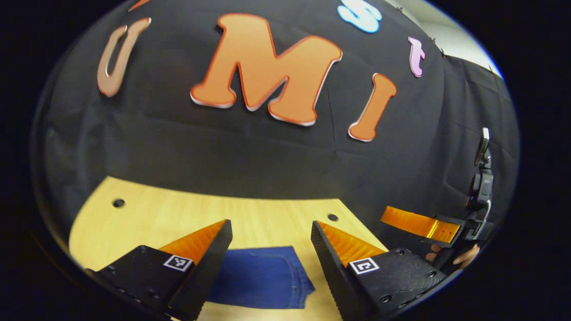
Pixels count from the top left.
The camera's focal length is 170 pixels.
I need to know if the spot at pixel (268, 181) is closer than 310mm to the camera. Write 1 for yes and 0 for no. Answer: 0
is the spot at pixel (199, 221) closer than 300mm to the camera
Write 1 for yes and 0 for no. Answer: 0
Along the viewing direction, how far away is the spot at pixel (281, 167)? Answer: 606mm
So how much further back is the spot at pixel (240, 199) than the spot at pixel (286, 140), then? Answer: 126mm
